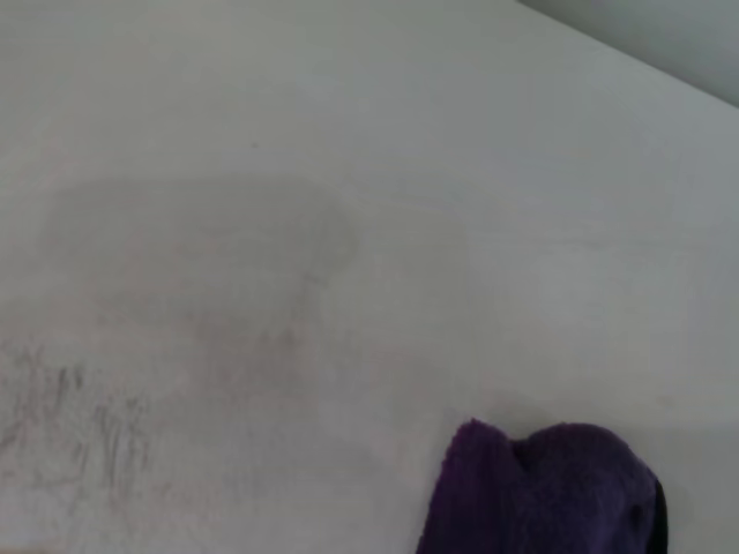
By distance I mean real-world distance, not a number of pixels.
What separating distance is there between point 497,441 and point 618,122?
18.0 cm

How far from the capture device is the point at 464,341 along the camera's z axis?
0.875 feet

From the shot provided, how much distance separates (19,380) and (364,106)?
0.582 ft

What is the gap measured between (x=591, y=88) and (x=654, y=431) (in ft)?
0.55

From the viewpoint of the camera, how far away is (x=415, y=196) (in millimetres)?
295

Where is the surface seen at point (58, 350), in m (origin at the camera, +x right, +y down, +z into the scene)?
(-0.108, 0.024, 0.240)

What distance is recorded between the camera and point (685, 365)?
0.28 m

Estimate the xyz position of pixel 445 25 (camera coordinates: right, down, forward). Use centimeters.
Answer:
(3.3, -12.4, 34.6)

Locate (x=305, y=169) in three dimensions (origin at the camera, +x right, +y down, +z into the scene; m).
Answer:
(-0.030, -0.046, 0.293)

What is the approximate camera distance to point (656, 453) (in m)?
0.26

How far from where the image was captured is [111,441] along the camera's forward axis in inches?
9.01

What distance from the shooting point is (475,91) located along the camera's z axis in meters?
0.33

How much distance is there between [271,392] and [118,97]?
146 mm

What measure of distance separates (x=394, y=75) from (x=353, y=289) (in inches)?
4.51

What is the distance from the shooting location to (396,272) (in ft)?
0.91

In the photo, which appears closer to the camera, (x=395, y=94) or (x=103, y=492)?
(x=103, y=492)

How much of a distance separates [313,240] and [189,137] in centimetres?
7.0

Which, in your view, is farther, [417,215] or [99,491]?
[417,215]

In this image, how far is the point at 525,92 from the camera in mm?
333

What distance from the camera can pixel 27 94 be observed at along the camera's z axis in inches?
11.49

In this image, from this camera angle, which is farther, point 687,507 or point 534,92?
point 534,92
